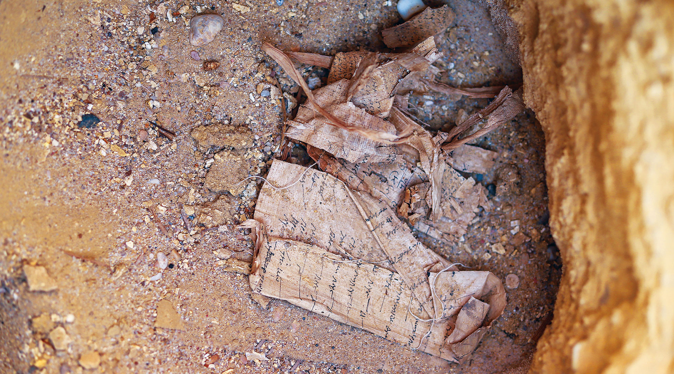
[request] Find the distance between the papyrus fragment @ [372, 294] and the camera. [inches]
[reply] 13.4
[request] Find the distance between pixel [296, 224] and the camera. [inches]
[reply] 13.4
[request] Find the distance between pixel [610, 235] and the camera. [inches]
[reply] 9.6
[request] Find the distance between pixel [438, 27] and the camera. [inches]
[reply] 13.4
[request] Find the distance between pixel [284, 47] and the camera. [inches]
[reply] 13.4
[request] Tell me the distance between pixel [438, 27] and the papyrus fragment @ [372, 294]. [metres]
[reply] 0.214
